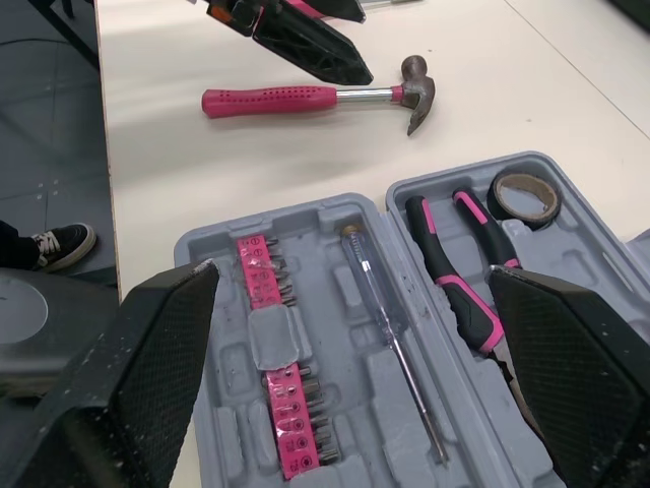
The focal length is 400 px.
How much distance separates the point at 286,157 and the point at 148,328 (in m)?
0.240

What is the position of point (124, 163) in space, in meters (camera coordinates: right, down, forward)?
(-0.150, -0.062, 0.292)

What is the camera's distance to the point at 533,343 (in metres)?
0.082

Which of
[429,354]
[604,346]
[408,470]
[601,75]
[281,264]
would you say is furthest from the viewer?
[601,75]

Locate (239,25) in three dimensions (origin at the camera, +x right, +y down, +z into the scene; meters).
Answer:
(-0.051, -0.130, 0.231)

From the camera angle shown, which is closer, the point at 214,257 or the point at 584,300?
the point at 584,300

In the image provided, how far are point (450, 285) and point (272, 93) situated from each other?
7.78 inches

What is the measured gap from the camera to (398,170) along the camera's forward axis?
28.3 cm

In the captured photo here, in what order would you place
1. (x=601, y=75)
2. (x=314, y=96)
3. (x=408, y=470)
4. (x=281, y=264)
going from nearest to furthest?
(x=408, y=470) < (x=281, y=264) < (x=314, y=96) < (x=601, y=75)

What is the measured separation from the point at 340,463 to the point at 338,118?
0.238 meters

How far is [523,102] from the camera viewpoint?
0.322m

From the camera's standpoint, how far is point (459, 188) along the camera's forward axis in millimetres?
255

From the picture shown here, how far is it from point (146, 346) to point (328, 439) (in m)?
0.144

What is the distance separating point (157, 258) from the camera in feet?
0.817

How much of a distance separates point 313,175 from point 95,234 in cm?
105.4

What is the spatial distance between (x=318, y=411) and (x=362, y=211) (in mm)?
114

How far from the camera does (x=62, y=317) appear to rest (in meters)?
0.316

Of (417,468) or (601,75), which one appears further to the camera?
(601,75)

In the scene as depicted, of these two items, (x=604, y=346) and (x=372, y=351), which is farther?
(x=372, y=351)

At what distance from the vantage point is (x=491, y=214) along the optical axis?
25.4 centimetres

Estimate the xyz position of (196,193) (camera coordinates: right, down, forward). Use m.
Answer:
(-0.090, -0.037, 0.275)

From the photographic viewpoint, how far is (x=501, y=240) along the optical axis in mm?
232

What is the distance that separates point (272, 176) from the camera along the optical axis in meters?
0.281
